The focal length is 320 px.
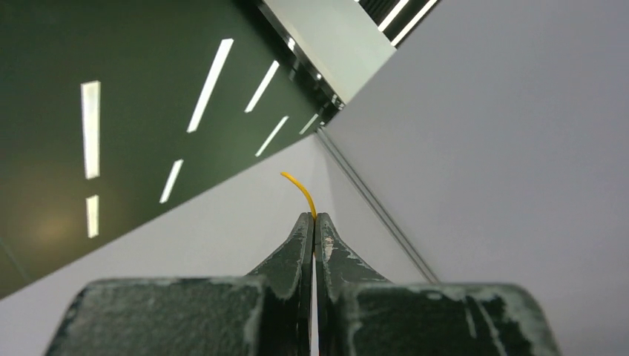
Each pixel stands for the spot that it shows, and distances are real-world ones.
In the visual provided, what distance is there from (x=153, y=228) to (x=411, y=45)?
2.461 feet

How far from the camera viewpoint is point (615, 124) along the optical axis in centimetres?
62.0

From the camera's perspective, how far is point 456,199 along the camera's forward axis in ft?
2.965

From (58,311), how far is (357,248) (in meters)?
0.709

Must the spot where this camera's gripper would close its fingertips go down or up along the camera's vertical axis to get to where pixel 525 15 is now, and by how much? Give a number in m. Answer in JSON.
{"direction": "up", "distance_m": 0.346}

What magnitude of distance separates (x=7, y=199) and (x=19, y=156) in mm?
377

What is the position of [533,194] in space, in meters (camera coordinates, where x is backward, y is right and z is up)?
(-0.768, 0.518, -0.038)

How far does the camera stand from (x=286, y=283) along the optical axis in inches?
2.87

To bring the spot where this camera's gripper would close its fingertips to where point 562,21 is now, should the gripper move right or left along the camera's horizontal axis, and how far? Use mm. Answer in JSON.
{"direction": "right", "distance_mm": 465}

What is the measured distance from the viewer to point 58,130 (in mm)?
1762

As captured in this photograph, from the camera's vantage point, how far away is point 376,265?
0.980 m

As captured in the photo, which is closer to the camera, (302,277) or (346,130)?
(302,277)

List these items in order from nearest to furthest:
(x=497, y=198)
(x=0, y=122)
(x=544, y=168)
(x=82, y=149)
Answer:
(x=544, y=168) < (x=497, y=198) < (x=0, y=122) < (x=82, y=149)

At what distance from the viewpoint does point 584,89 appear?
62.6 centimetres

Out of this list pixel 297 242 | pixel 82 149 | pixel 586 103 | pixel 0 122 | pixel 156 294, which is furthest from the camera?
pixel 82 149

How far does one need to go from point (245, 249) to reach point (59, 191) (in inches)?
82.99

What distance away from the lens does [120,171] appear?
8.048 ft

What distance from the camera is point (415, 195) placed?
984 mm

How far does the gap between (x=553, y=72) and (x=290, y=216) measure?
69.0 cm

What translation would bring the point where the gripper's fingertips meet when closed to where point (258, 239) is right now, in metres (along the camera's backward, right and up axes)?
(-0.664, -0.153, -0.136)

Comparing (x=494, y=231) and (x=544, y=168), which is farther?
(x=494, y=231)

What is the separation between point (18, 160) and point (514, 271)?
238.6cm

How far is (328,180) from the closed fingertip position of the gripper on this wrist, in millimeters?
874

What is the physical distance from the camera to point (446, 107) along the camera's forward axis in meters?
0.813

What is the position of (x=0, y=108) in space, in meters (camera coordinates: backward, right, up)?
(-1.449, -1.454, 0.320)

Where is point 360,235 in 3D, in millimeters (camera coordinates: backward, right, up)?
(-997, 126, -176)
